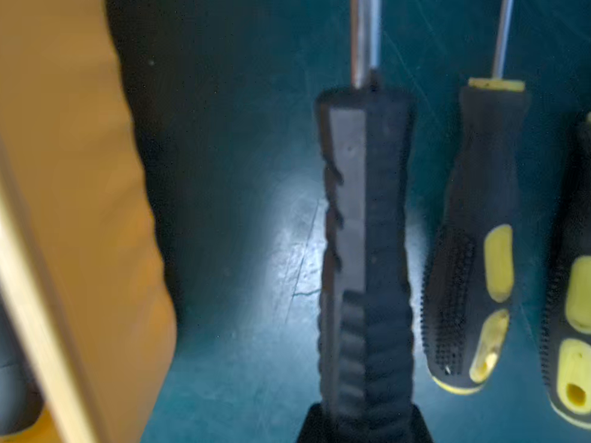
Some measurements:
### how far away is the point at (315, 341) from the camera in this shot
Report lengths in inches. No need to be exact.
6 inches.

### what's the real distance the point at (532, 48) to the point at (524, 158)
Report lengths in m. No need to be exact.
0.03 meters.

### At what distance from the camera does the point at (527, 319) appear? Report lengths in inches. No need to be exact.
5 inches.

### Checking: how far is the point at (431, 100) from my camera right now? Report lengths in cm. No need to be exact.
11 centimeters.

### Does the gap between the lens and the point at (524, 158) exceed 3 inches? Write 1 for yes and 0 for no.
1

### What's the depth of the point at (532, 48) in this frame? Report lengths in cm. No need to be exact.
10 centimeters.

